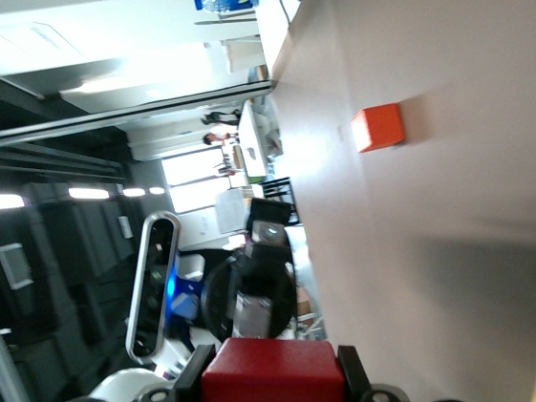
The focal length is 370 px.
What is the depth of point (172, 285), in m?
0.315
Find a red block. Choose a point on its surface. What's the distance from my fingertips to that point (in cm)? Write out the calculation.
Where the fingertips would meet: at (279, 365), depth ≈ 16.4 cm
Red block: at (273, 393), depth ≈ 13.1 cm
Forward = object depth - fingertip depth = 13.1 - 16.4 = -3.3 cm
Right of the fingertips ≈ 0.0 cm
Down from the fingertips ≈ -0.1 cm
Total distance = sqrt(forward^2 + right^2 + down^2) = sqrt((-3.3)^2 + 0.0^2 + (-0.1)^2) = 3.3 cm
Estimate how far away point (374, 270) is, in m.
0.705
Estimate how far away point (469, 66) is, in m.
0.324
